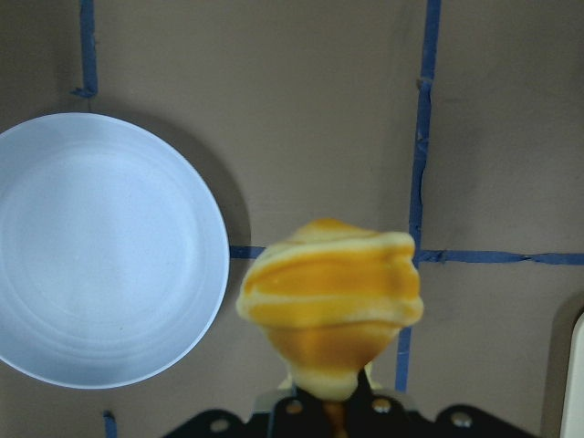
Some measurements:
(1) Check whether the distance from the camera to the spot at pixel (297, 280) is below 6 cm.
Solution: no
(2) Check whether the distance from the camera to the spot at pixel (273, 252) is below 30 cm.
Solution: yes
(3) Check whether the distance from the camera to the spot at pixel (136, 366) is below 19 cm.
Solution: no
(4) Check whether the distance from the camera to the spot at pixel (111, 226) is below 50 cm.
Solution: yes
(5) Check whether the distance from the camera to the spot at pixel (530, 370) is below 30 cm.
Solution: no
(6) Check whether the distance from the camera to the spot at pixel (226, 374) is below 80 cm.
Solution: yes
